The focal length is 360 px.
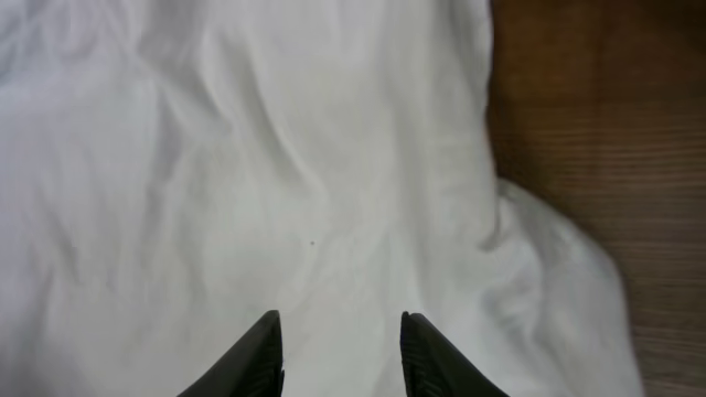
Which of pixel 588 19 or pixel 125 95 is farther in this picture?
pixel 125 95

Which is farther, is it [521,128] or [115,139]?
[115,139]

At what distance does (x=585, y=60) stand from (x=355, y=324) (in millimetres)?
193

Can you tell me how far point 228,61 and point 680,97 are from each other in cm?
25.1

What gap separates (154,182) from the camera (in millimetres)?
241

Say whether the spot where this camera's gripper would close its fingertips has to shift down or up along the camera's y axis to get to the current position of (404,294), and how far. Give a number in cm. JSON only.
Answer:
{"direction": "down", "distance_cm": 2.2}

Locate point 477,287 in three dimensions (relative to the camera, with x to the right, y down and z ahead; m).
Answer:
(0.071, 0.050, 0.199)

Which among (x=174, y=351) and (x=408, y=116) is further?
(x=174, y=351)

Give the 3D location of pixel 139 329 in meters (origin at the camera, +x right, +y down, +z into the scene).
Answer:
(-0.145, 0.091, 0.245)

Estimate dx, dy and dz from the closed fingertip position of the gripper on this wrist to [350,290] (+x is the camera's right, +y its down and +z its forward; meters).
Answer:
(0.000, 0.021, 0.120)

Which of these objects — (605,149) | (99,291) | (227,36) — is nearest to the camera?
(605,149)

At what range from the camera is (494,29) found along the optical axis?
0.641 ft

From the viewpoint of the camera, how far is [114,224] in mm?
249

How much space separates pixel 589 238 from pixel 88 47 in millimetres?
344

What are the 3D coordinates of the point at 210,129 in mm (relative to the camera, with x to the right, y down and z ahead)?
(-91, -44, 232)

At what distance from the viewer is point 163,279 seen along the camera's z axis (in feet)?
0.794

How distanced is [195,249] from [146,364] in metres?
0.087

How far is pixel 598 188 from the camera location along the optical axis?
18.6 cm

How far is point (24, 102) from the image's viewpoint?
0.870 feet

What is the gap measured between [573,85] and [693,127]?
59 mm

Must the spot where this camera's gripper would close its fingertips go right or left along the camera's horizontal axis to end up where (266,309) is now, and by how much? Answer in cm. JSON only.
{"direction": "left", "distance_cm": 5.3}

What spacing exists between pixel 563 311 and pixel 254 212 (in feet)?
0.609

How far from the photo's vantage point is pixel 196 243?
0.774ft

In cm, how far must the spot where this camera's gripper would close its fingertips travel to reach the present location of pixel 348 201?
12.4

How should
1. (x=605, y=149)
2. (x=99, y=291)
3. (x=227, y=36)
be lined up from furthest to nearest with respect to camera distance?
(x=99, y=291)
(x=227, y=36)
(x=605, y=149)

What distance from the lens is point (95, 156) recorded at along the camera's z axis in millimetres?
252

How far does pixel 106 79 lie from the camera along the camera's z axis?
9.82 inches
